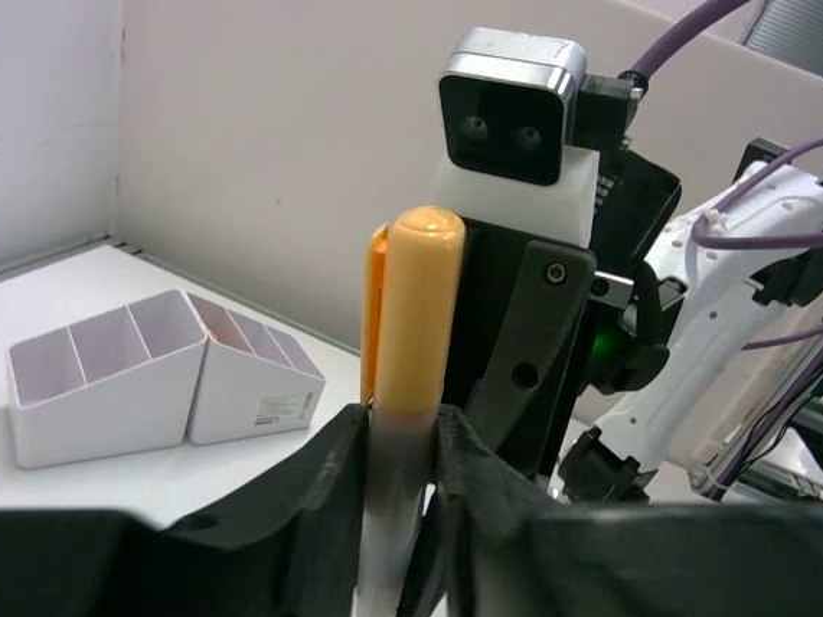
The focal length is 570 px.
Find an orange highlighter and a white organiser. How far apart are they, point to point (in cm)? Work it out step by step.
Orange highlighter: at (415, 252), depth ≈ 10.4 cm
White organiser: at (108, 385), depth ≈ 47.9 cm
Offset across the image ≈ 27.1 cm
Depth offset = 47.9 - 10.4 = 37.5 cm
Total distance = sqrt(offset across the image^2 + depth offset^2) = sqrt(27.1^2 + 37.5^2) = 46.3 cm
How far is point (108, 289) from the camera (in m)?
0.754
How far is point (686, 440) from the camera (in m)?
0.884
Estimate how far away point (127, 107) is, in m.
0.837
